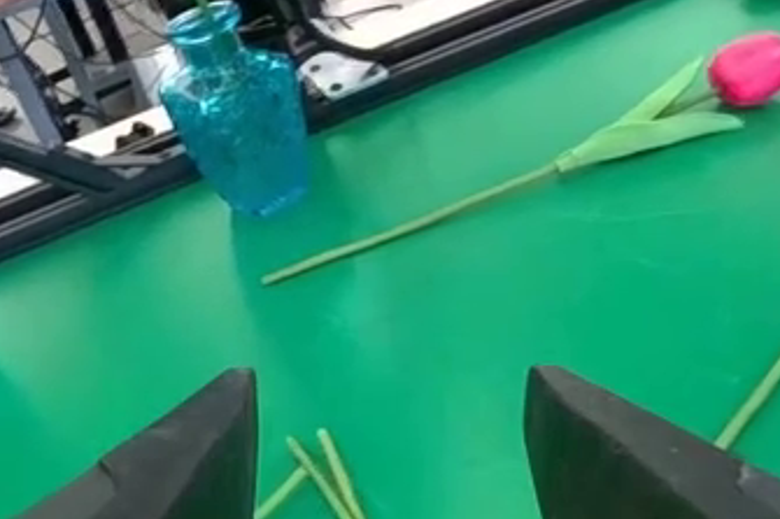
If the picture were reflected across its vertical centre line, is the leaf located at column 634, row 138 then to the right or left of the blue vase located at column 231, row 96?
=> left
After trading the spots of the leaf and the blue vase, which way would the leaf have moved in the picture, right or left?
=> left
